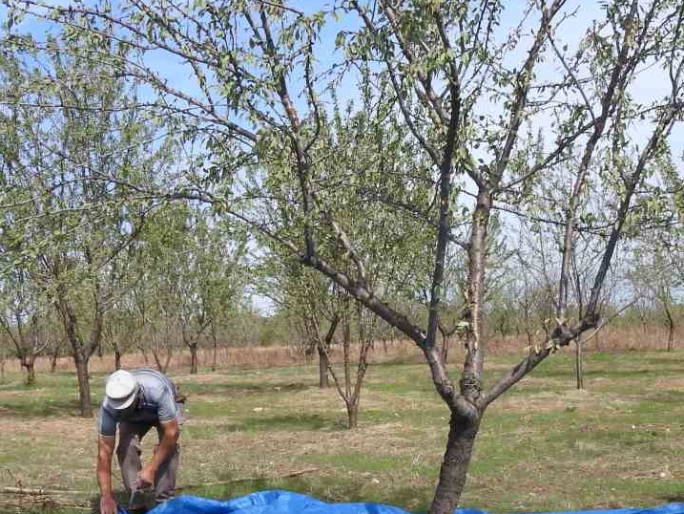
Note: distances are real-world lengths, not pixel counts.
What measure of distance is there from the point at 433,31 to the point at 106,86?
40.6ft

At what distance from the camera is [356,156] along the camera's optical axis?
706cm

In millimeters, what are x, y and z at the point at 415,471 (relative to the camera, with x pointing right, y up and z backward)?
(982, -2857, -10472)

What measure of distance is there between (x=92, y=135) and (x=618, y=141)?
13.7 meters

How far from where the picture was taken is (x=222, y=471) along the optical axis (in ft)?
36.0

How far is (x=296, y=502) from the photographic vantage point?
7275 mm

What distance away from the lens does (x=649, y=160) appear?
18.4 ft

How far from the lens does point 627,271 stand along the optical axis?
31.8 m

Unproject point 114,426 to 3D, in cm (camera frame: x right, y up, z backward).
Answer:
(-210, -158, -750)

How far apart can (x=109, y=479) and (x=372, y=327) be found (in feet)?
33.3

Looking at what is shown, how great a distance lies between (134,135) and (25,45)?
38.2ft

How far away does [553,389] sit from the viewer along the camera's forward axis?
21445mm

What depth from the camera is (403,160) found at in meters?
7.37

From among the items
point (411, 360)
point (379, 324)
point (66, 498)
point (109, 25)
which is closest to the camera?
point (109, 25)

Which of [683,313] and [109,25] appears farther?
[683,313]

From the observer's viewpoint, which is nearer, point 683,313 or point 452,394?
point 452,394

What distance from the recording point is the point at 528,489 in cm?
918

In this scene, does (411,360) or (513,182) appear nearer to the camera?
(513,182)

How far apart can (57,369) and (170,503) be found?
46064 millimetres

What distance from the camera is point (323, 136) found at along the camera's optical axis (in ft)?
20.1

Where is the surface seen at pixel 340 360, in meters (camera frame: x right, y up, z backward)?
(-0.05, -4.89, -37.59)

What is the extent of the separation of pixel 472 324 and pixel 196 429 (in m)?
10.9

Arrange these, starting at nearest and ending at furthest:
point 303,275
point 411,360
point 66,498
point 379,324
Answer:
1. point 66,498
2. point 303,275
3. point 379,324
4. point 411,360
